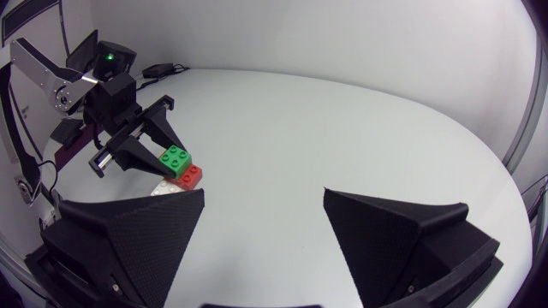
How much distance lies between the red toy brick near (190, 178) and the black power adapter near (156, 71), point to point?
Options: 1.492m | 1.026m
1.026m
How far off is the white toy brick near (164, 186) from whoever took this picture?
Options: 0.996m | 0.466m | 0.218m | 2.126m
0.218m
